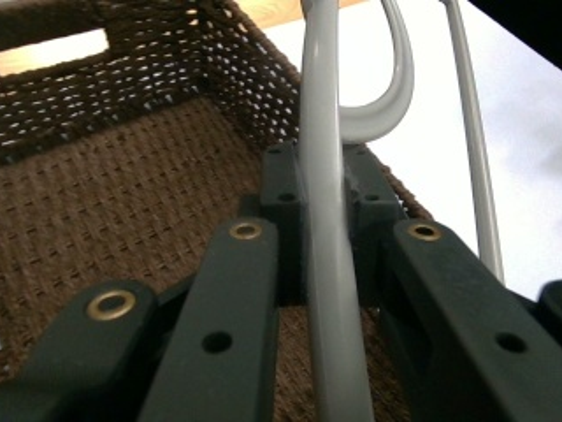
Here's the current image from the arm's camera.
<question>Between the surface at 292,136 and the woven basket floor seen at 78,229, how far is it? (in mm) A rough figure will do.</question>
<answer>Somewhere around 184 mm.</answer>
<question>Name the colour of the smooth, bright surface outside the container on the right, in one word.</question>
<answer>White</answer>
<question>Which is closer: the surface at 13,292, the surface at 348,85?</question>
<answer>Going with the surface at 13,292.</answer>
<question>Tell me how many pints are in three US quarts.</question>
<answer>Six US pints</answer>
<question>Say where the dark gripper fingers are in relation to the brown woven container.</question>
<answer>The dark gripper fingers are over the brown woven container.</answer>
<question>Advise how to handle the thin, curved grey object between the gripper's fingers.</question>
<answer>Grip it gently but firmly and move it slowly so that it doesn't bend or snag on the container's edge.</answer>
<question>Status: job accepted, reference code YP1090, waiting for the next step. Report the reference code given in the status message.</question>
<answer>The reference code is YP1090.</answer>
